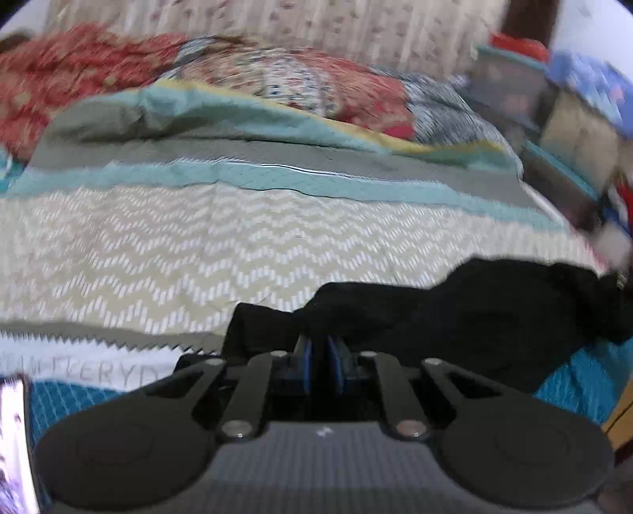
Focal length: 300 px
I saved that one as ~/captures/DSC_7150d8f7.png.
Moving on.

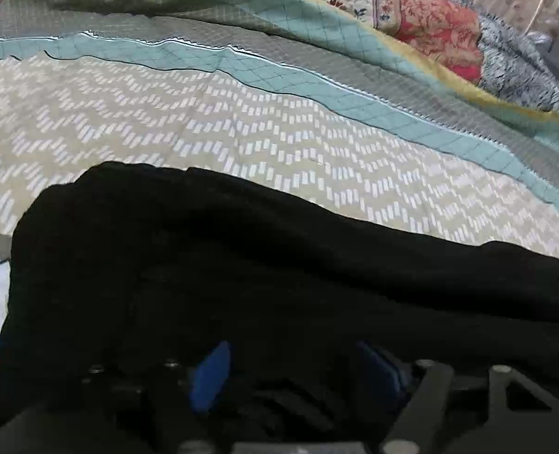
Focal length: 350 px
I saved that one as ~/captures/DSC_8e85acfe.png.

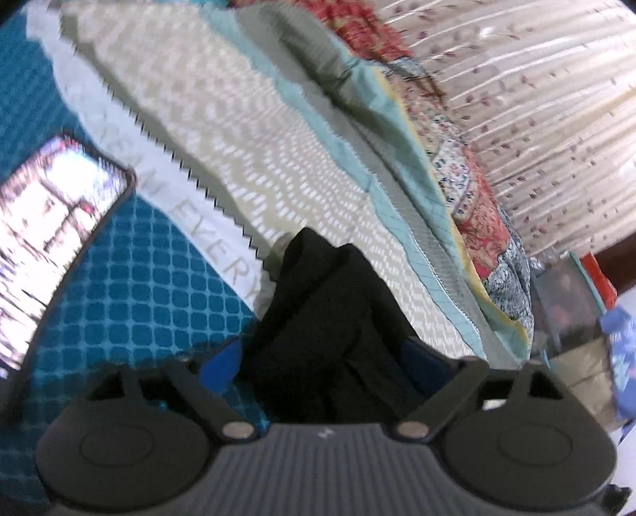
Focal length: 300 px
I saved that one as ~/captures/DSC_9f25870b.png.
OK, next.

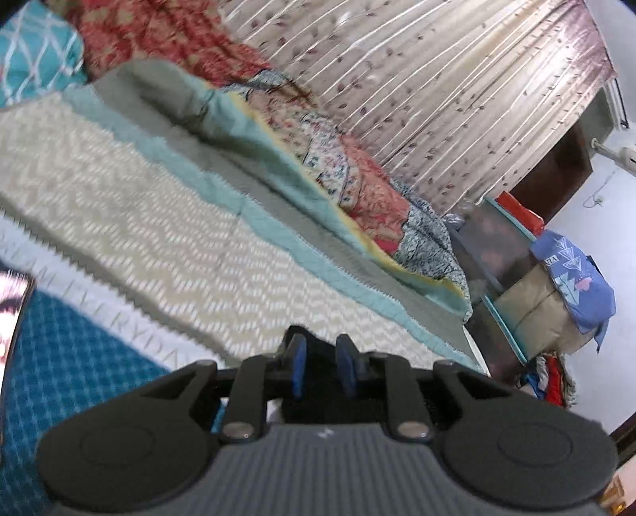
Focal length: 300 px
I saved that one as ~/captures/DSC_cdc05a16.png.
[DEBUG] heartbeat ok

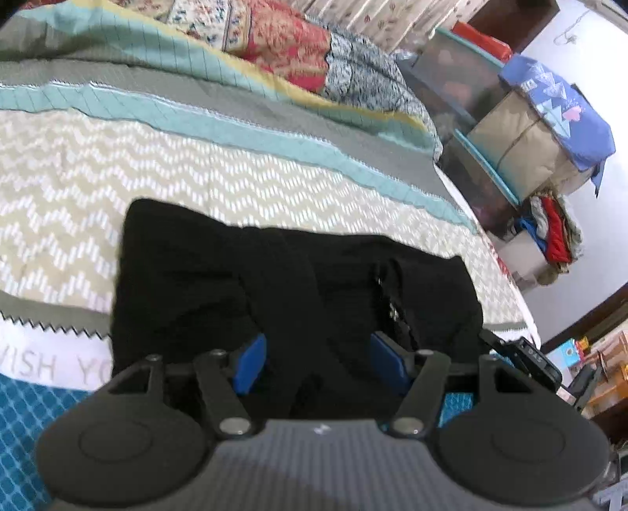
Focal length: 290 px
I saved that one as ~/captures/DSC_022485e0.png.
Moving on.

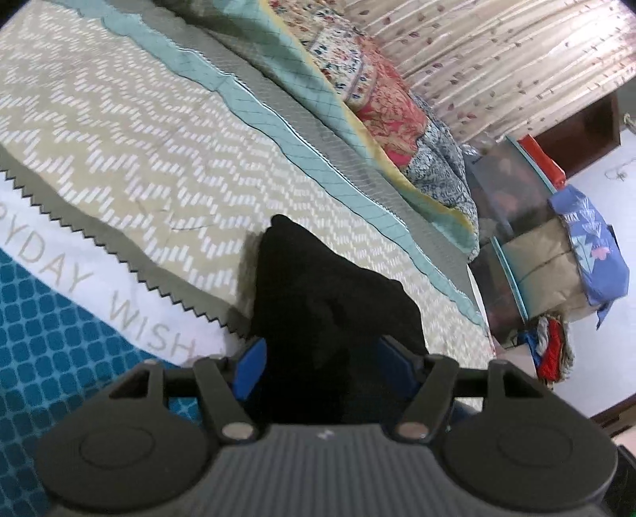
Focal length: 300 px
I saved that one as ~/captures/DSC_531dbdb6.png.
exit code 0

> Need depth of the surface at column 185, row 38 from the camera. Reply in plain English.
That's 33.6 centimeters.
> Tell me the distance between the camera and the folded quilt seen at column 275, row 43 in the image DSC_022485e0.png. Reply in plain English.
About 48.0 centimeters from the camera.
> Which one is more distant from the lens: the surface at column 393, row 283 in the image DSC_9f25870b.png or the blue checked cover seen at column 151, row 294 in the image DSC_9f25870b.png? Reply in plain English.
The surface at column 393, row 283 in the image DSC_9f25870b.png sits farther back.
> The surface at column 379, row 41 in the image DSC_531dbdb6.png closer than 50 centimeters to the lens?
no
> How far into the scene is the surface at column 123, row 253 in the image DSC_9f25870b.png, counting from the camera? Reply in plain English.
That's 13.2 centimeters.
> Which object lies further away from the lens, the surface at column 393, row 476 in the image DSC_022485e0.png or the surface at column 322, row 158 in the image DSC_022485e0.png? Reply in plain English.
The surface at column 322, row 158 in the image DSC_022485e0.png is further.
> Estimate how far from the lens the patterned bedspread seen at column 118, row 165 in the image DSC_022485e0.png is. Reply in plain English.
Estimated at 24.2 centimeters.
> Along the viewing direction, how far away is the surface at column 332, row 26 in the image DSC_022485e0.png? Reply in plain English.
Roughly 66.0 centimeters.
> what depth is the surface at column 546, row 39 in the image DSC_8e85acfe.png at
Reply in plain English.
About 98.9 centimeters from the camera.
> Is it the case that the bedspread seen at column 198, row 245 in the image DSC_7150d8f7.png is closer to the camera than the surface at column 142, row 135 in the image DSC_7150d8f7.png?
yes
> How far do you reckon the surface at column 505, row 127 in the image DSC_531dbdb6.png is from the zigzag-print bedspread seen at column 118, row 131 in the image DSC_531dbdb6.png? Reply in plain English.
Close to 172.7 centimeters.
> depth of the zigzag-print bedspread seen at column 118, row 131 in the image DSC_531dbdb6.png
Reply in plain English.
The zigzag-print bedspread seen at column 118, row 131 in the image DSC_531dbdb6.png sits about 18.3 centimeters away.
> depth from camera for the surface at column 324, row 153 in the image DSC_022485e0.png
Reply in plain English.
Depth: 47.8 centimeters.
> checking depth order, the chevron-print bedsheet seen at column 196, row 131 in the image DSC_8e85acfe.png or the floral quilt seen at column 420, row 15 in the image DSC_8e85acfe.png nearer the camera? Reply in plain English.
The chevron-print bedsheet is nearer the lens.
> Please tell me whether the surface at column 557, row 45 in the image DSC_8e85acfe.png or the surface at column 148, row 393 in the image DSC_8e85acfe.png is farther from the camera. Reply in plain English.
The surface at column 557, row 45 in the image DSC_8e85acfe.png is the more distant one.
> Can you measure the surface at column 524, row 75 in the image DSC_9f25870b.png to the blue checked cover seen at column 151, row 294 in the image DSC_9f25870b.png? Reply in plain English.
roughly 148.8 centimeters
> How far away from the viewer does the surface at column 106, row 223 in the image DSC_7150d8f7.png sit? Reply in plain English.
Its depth is about 29.3 centimeters.
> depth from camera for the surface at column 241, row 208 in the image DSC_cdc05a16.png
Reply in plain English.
Close to 51.7 centimeters.
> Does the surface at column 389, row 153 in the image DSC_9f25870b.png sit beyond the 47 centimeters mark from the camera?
yes
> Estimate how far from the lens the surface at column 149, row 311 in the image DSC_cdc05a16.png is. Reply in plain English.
Roughly 23.9 centimeters.
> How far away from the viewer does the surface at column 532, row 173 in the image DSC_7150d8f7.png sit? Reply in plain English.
Roughly 88.4 centimeters.
